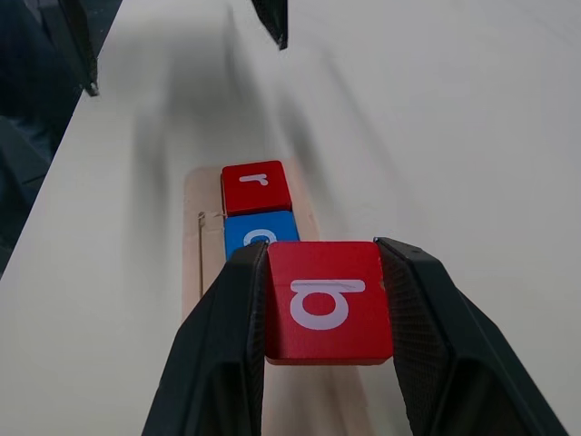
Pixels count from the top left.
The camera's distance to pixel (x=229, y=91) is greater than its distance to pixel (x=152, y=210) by 6.4 centimetres.
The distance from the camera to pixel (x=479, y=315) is 6.5 centimetres.
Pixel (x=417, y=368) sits 7.1 centimetres from the camera.
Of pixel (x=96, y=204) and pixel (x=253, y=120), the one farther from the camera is pixel (x=253, y=120).
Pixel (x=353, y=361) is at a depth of 8.4 centimetres.
